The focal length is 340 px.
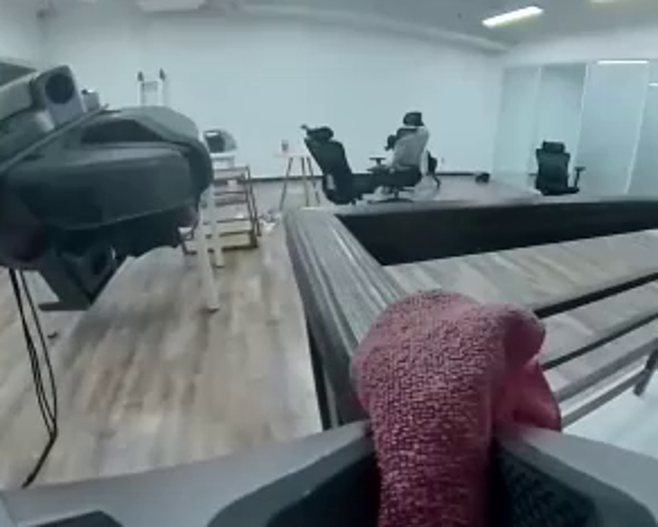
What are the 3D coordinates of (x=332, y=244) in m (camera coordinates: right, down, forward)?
(0.003, -0.019, 0.336)

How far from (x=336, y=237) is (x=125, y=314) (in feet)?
7.898

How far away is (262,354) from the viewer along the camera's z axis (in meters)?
1.821

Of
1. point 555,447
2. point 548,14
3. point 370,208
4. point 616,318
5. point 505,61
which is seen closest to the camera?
point 555,447

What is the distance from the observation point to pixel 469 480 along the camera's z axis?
0.290ft

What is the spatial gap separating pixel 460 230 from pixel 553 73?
6.361m

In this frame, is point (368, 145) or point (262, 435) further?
point (368, 145)

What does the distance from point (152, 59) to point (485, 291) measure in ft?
19.568

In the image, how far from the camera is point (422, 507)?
9.2cm

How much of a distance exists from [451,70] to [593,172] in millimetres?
3365

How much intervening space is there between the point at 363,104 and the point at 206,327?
5059 mm

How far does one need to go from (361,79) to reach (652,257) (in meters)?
5.311

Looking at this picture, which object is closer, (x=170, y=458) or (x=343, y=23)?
(x=170, y=458)

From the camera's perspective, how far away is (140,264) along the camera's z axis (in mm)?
3028

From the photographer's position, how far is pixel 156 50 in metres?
4.963

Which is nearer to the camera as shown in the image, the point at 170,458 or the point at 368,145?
the point at 170,458

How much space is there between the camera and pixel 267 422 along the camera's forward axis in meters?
1.407

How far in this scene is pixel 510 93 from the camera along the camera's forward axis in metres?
5.628

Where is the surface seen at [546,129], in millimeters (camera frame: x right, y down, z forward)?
(3702, -2445, 4909)

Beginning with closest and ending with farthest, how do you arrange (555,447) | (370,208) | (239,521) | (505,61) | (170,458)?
(555,447) → (239,521) → (370,208) → (170,458) → (505,61)

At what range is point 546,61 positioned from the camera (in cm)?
457.8

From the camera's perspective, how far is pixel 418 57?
554.0cm

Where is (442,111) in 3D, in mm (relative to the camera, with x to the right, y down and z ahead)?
(2068, -2986, 5991)
